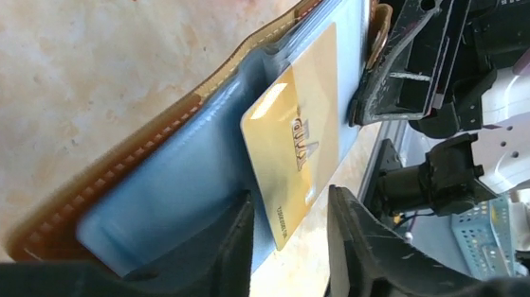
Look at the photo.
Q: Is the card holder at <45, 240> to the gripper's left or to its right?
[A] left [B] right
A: A
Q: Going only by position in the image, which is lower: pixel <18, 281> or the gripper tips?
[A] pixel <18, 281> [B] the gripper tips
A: A
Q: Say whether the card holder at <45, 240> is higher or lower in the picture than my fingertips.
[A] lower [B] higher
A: A
